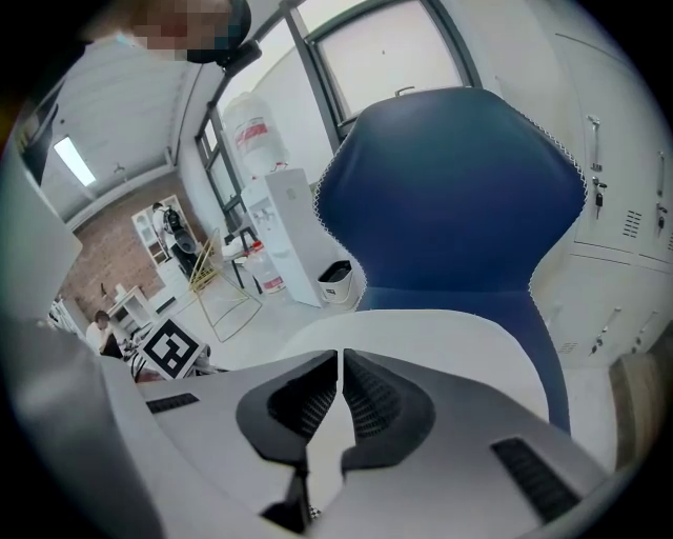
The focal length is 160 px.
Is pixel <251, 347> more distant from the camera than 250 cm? no
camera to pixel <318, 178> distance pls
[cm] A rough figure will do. 134 cm, roughly.
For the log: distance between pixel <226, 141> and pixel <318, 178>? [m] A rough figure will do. It comes to 1.82 m.
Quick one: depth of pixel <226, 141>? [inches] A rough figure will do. The camera is 65 in from pixel <226, 141>.
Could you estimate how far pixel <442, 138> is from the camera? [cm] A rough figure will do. I'd estimate 18 cm.
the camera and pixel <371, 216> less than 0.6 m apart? yes
